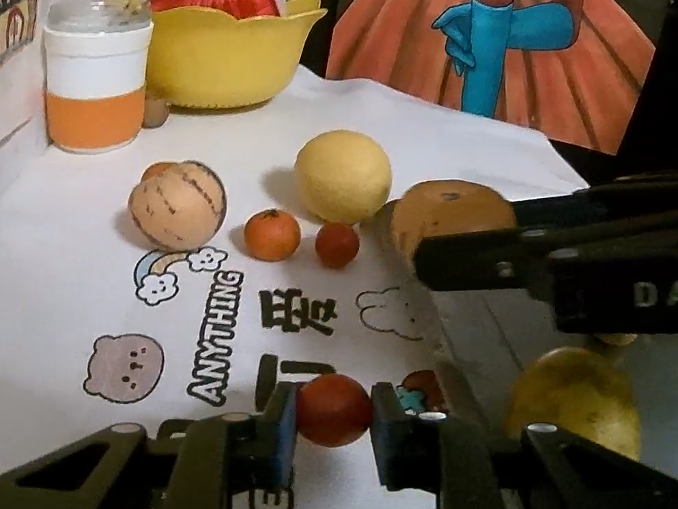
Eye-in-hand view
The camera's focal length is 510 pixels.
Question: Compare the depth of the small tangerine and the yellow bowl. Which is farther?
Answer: The yellow bowl is the farther one.

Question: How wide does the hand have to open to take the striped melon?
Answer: It's about 4.9 centimetres across.

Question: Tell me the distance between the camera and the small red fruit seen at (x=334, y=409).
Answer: I'd estimate 13.6 centimetres.

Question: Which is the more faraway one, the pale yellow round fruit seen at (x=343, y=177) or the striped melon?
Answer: The pale yellow round fruit is farther.

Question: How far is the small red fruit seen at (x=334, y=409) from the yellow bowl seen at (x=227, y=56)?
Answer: ~32.9 centimetres

